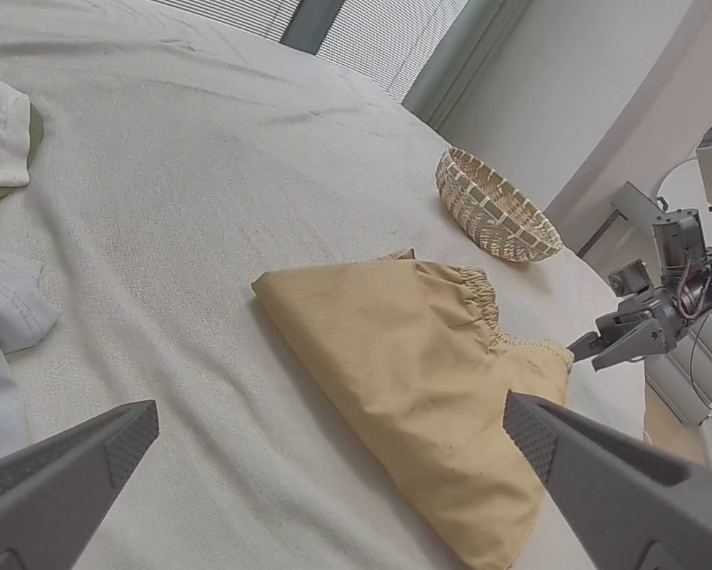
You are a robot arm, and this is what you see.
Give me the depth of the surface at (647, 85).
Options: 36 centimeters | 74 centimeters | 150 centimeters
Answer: 150 centimeters
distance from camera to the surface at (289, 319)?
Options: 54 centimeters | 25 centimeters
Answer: 25 centimeters
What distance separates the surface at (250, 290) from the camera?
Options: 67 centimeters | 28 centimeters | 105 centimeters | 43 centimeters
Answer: 28 centimeters
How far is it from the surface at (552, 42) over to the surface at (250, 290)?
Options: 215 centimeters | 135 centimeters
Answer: 215 centimeters
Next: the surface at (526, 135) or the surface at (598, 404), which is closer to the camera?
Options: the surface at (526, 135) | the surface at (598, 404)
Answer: the surface at (598, 404)
